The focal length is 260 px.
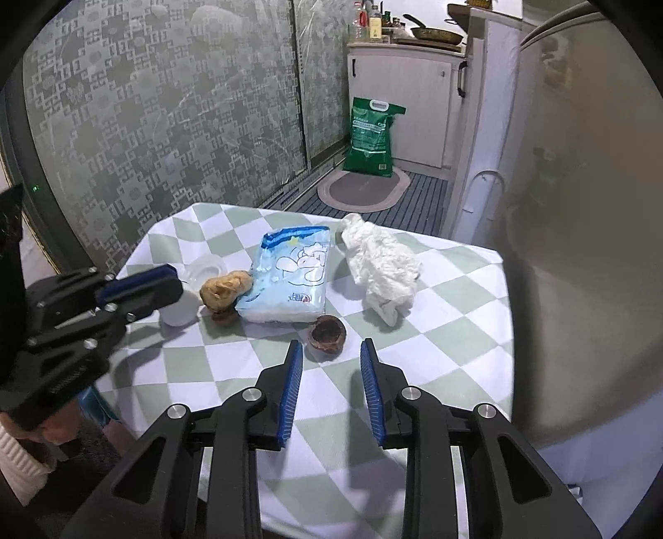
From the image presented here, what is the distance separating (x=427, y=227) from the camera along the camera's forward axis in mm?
957

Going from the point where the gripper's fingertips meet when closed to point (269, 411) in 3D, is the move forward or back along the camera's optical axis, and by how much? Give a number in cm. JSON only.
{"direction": "back", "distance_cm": 5.7}

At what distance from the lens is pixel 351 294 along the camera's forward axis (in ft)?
0.551

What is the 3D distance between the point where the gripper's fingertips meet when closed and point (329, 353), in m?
0.013

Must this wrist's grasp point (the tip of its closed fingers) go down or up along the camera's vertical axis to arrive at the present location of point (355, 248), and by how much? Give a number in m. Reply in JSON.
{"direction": "up", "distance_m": 0.057}

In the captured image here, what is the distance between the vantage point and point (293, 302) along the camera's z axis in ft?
0.477

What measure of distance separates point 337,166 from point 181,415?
141.9 cm

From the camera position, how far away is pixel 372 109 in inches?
43.00

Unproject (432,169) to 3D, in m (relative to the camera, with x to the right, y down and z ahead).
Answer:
(0.559, -0.611, 1.239)

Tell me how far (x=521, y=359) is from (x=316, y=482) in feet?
0.476

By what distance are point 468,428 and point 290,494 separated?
0.084 meters

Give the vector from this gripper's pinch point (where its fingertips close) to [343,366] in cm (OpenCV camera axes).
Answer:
(0.5, 1.1, 0.5)

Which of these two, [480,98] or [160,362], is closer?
[160,362]

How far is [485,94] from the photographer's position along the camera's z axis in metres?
0.281

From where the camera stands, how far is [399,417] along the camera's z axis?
7.0cm

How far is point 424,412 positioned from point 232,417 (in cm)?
5.9

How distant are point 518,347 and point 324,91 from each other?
1.313 meters

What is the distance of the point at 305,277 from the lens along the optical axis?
0.156m

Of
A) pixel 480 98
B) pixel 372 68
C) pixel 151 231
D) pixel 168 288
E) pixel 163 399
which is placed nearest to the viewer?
pixel 163 399

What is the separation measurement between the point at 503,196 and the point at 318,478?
444 millimetres

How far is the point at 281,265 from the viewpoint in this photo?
172 millimetres

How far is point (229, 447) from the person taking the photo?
0.053 meters

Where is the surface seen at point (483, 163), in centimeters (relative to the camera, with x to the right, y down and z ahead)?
(27.9, -21.4, 37.3)

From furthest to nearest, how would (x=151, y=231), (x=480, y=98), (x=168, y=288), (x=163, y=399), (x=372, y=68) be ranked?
(x=372, y=68)
(x=480, y=98)
(x=151, y=231)
(x=168, y=288)
(x=163, y=399)

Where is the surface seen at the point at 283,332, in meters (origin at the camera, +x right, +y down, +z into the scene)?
(-0.030, 0.033, 0.155)

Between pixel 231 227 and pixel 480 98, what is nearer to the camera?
pixel 231 227
